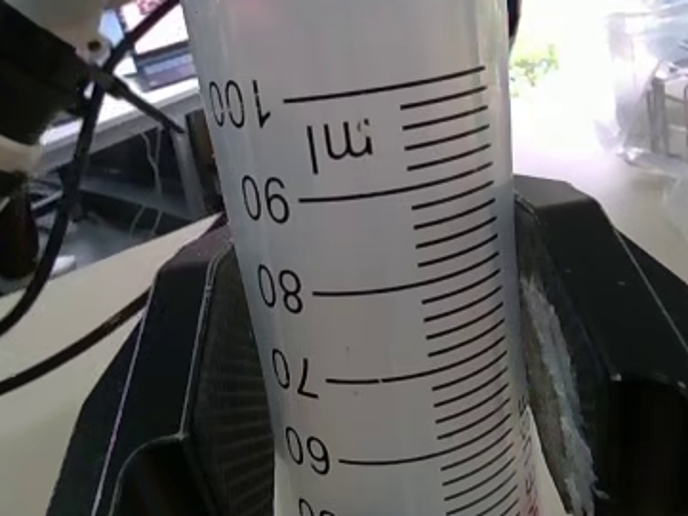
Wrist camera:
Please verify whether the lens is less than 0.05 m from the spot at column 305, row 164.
No
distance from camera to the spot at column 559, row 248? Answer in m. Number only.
0.074
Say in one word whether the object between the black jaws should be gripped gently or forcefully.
Gently
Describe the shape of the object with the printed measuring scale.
Tall and cylindrical
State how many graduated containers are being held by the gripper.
Just one
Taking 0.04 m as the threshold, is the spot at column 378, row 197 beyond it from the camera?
Yes
